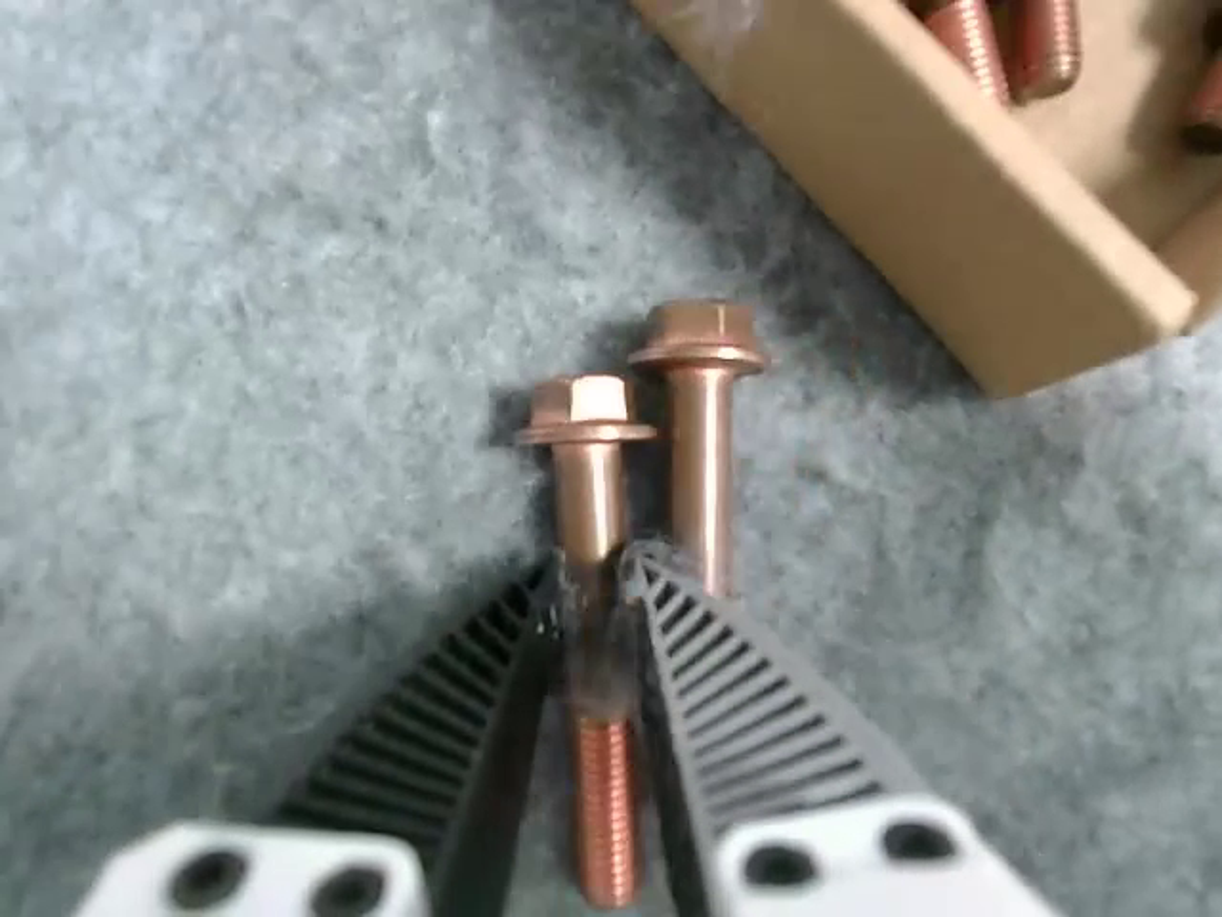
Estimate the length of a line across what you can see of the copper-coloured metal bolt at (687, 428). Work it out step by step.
True span ≈ 3.2 cm
Edges: (672, 530), (708, 300)
Span in pixels = √((708 − 672)² + (530 − 300)²) = 233 px
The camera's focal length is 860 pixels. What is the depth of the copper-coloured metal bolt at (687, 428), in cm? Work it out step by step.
Depth = focal length × true span / span in pixels = 860 × 3.2 / 233 = 11.8 cm
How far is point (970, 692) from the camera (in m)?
0.124
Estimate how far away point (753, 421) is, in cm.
12.6
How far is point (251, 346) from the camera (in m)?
0.126
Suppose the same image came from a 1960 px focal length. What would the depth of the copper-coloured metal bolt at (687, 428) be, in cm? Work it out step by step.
Depth = focal length × true span / span in pixels = 1960 × 3.2 / 233 = 26.9 cm
